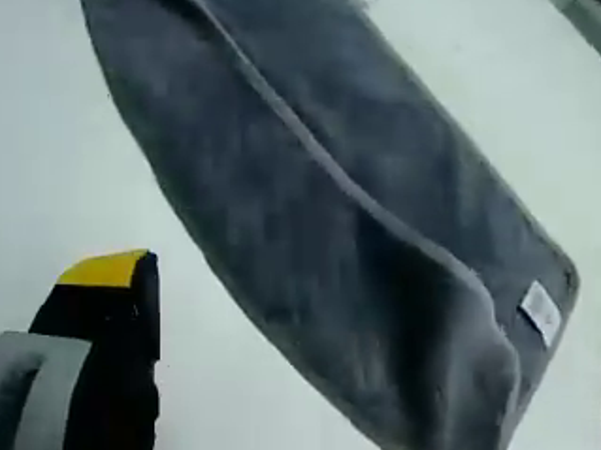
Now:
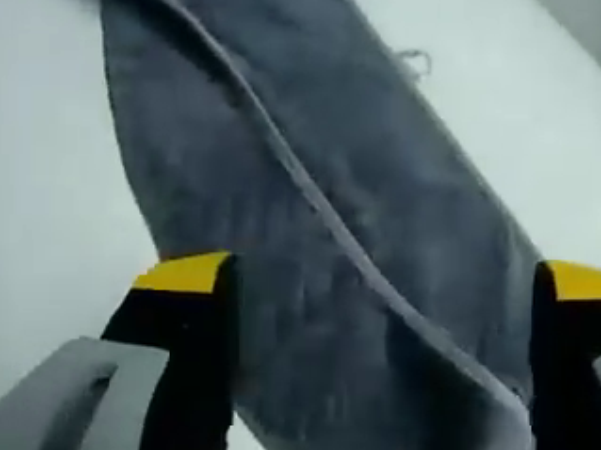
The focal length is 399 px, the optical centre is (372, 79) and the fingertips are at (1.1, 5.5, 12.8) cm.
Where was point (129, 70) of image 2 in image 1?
[107, 18]
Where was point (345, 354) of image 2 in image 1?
[324, 246]
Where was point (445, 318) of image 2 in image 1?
[408, 212]
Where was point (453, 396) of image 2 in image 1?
[421, 280]
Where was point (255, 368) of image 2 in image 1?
[247, 265]
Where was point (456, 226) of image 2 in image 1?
[412, 136]
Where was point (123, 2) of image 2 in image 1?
out of view
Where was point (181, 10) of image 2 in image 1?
out of view
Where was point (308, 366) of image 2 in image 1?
[294, 257]
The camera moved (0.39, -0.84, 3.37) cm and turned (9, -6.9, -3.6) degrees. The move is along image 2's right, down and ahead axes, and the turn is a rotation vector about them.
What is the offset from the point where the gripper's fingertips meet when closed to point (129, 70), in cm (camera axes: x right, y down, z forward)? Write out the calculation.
Same point in image 1: (107, 18)
Lens distortion: too large to triangulate
Depth by eye ≈ 21.3 cm
Right of the camera ≈ -15.0 cm
Down from the camera ≈ -0.6 cm
From the fingertips = (right, down, depth) − fingertips = (-15.0, -0.6, 21.3) − (1.1, 5.5, 12.8) = (-16.1, -6.1, 8.5) cm
Between the fingers? no
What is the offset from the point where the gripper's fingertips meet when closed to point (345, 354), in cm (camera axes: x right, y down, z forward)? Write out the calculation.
Same point in image 1: (324, 246)
Lens distortion: too large to triangulate
Depth by eye ≈ 16.0 cm
Right of the camera ≈ -1.3 cm
Down from the camera ≈ 13.4 cm
From the fingertips = (right, down, depth) − fingertips = (-1.3, 13.4, 16.0) − (1.1, 5.5, 12.8) = (-2.4, 7.9, 3.2) cm
Between the fingers? no
